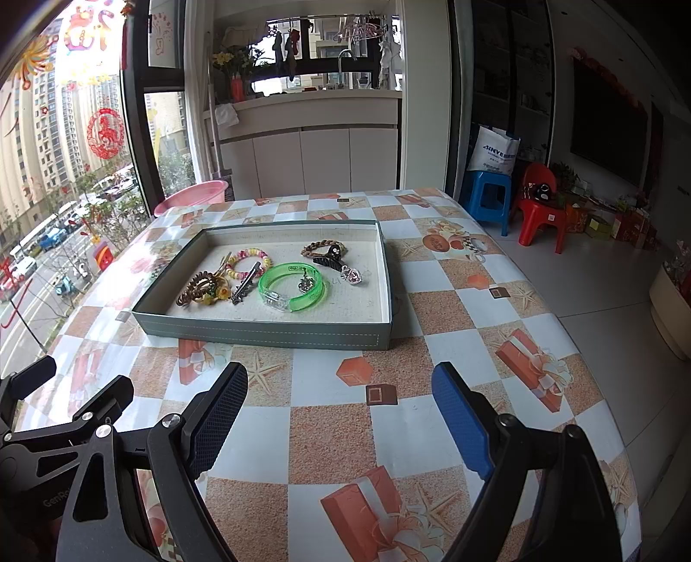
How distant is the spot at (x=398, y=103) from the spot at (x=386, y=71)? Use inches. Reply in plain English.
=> Estimated: 19.0 inches.
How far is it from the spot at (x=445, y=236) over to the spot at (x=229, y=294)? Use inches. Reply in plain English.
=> Close to 13.2 inches.
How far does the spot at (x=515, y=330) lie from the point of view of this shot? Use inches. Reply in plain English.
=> About 9.6 inches.
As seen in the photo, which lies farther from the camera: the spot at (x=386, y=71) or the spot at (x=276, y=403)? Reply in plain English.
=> The spot at (x=386, y=71) lies farther out.
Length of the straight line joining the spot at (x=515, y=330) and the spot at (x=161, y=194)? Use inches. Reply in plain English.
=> roughly 59.3 inches
